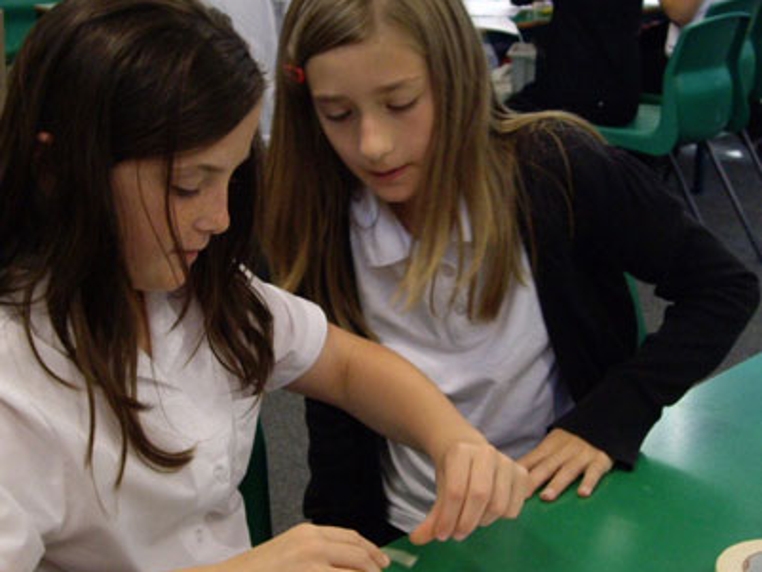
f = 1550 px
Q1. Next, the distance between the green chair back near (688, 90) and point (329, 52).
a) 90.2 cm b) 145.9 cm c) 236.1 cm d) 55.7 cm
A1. b)

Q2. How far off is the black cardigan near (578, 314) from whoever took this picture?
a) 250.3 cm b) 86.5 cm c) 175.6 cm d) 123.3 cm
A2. d)

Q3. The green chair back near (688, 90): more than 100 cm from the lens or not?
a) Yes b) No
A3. a)

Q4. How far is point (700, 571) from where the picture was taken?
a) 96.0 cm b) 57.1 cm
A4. a)

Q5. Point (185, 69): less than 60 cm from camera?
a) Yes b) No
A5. b)

